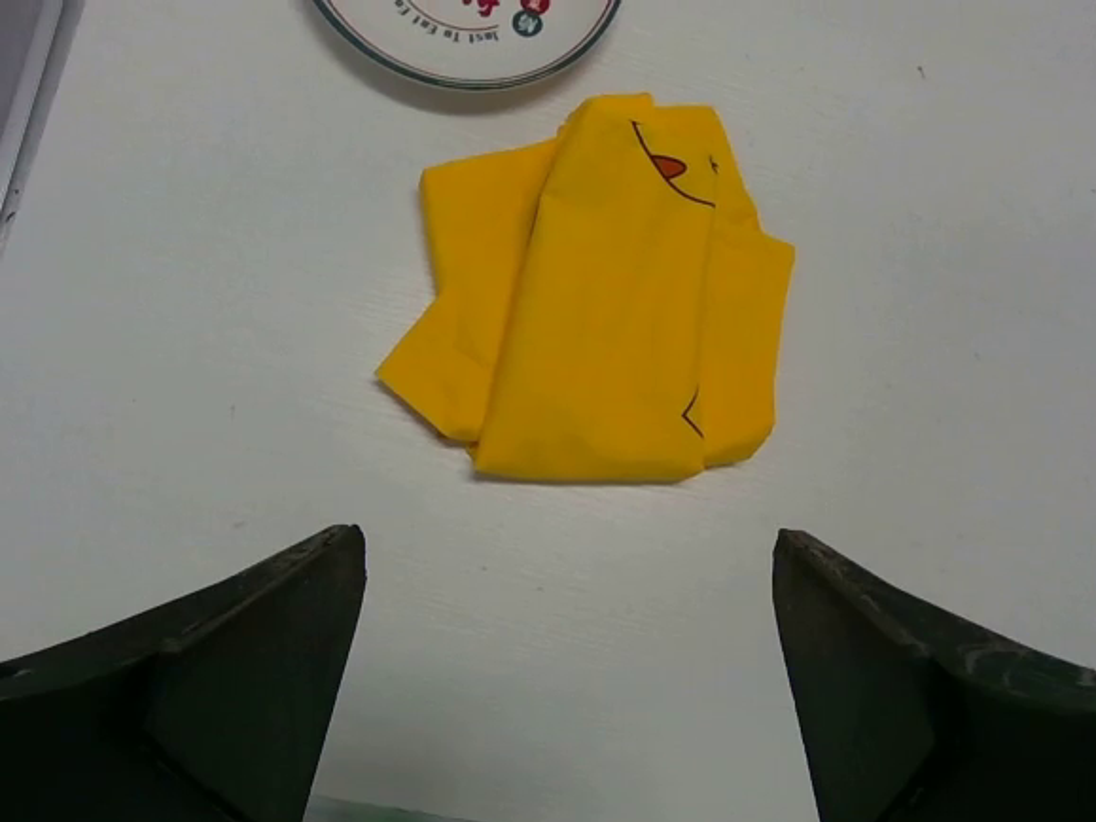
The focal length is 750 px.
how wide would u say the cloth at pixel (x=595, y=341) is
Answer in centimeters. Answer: 20.6 cm
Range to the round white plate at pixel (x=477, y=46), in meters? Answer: 0.444 m
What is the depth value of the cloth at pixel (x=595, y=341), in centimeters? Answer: 40.3 cm
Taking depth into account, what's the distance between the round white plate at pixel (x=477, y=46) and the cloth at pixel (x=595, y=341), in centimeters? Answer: 20.2 cm
